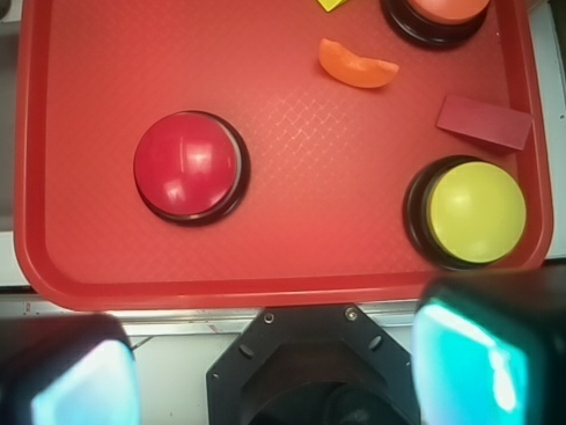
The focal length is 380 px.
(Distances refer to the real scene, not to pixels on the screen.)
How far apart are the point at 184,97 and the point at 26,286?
192 mm

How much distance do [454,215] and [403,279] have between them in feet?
0.198

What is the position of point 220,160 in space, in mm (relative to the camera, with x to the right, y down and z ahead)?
(-43, -36, 262)

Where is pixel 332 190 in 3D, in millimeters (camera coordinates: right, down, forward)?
(38, -17, 293)

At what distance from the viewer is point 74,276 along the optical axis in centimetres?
28.5

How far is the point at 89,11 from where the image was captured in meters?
0.297

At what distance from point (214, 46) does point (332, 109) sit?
10.6 cm

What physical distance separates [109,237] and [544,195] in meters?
0.332

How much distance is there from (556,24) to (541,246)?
0.628ft

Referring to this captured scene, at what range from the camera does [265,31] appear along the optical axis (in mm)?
299

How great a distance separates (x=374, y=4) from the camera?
301 millimetres

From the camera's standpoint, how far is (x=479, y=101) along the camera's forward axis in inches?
11.26

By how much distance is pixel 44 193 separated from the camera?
0.288 meters

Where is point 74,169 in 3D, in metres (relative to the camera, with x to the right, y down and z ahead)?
(-0.162, -0.033, 0.290)

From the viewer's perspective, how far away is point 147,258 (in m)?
0.287

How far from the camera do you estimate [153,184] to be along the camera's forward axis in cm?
26.1

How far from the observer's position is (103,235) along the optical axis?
287 millimetres

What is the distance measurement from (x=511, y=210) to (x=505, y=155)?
0.192 feet
